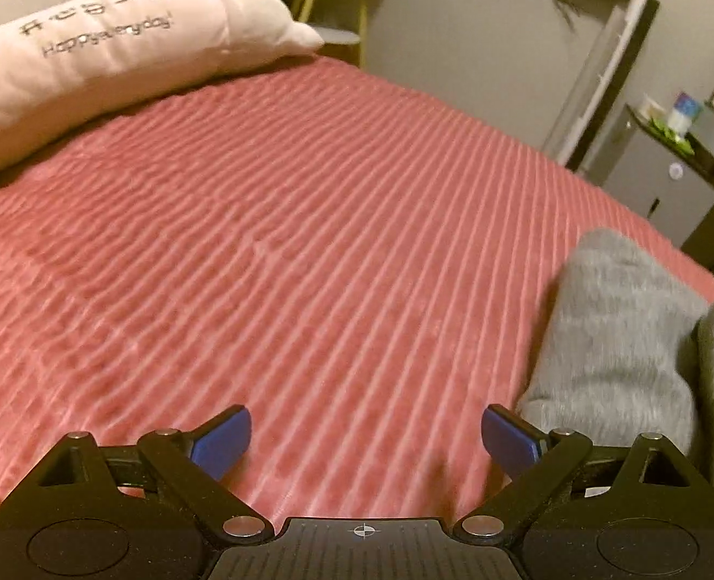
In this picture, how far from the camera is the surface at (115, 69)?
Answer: approx. 29.5 cm
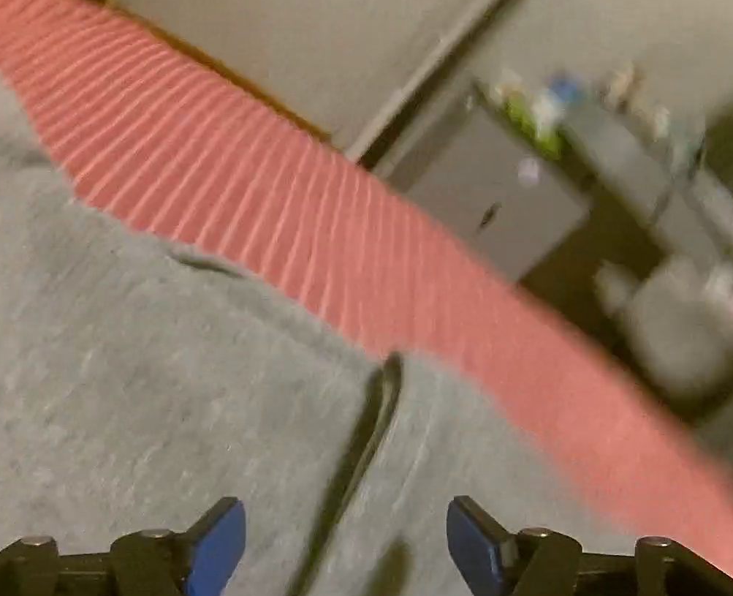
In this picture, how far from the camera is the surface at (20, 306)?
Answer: approx. 16.1 cm
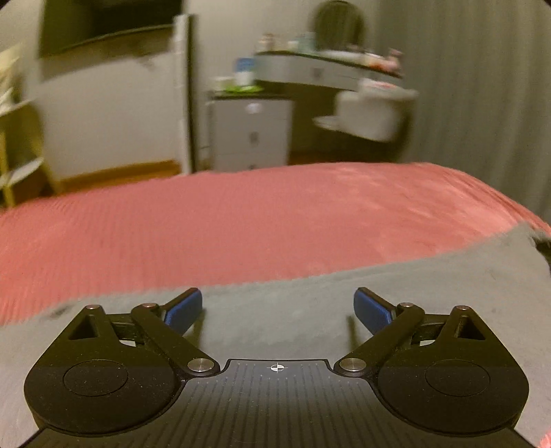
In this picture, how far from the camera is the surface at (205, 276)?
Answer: approx. 21.9 cm
